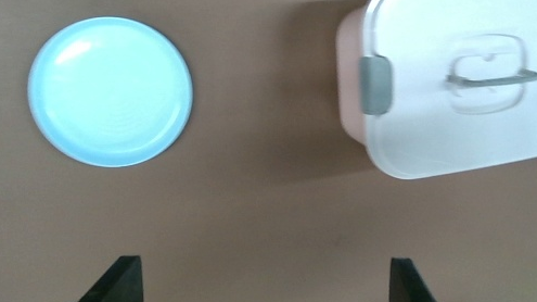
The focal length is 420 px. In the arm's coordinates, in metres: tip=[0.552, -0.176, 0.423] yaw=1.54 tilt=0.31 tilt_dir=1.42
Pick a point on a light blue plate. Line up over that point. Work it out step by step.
Light blue plate: at (109, 82)
Where the gripper would land: (190, 132)
Error right in the image ≈ -0.097 m
Error up in the image ≈ 0.071 m
Image right, in the arm's axes = (cos(yaw), sin(yaw)) = (cos(1.54), sin(1.54)) = (0.031, 1.000)
Image up, in the arm's axes = (-sin(yaw), cos(yaw)) = (-1.000, 0.031)
Move = error right × image right + error up × image up = -0.097 × (0.031, 1.000) + 0.071 × (-1.000, 0.031) = (-0.074, -0.095) m
Target = tip + move = (0.552, -0.176) + (-0.074, -0.095) = (0.478, -0.271) m
Length of the move = √((-0.074)² + (-0.095)²) = 0.120 m
Lined up before moving (within 0.02 m)? 0.120 ≥ 0.02, so no
